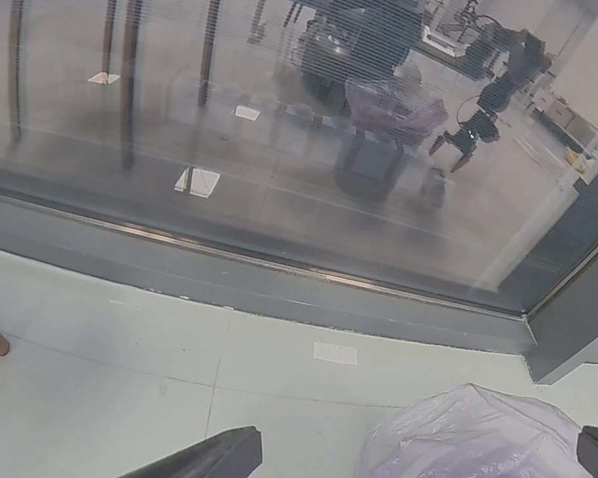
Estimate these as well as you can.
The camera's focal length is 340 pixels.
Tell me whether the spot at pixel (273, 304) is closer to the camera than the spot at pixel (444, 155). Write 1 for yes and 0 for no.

0

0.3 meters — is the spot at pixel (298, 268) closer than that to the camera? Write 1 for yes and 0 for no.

0

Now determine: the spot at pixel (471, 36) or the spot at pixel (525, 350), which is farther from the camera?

the spot at pixel (525, 350)

